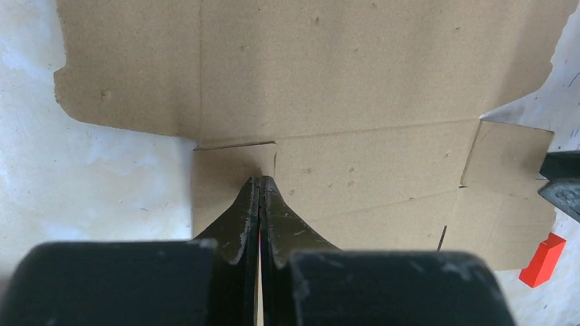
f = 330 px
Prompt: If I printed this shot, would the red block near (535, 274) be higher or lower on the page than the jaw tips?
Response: lower

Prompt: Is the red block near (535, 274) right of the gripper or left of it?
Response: right

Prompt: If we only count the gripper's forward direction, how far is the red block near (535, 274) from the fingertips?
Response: 2.2cm

